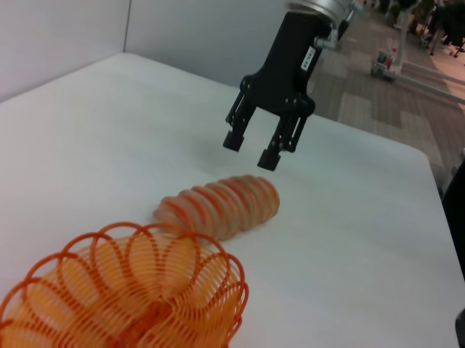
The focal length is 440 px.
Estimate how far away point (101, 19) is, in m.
0.70
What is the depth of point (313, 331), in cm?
35.8
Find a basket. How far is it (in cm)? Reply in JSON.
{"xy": [150, 288], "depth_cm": 33.6}
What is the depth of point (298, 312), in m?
0.37
